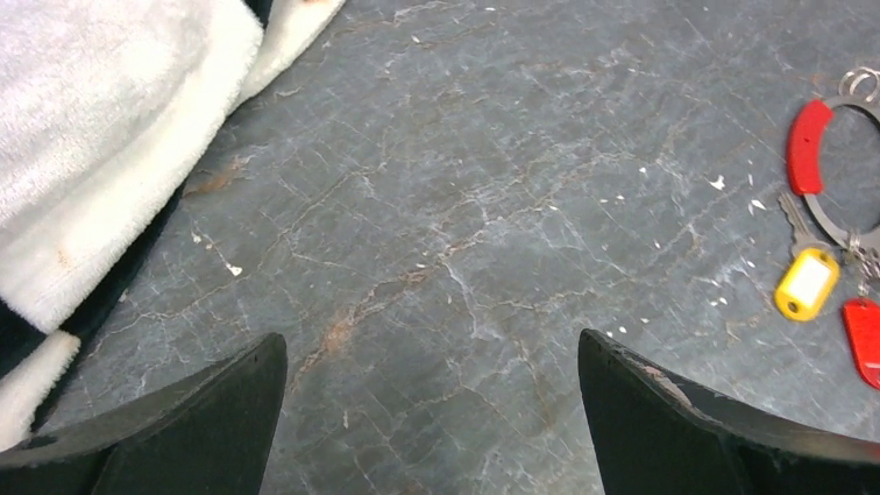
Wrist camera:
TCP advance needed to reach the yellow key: 8.5 cm
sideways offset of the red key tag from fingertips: right by 22.5 cm
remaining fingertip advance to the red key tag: 6.5 cm
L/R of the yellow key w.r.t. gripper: right
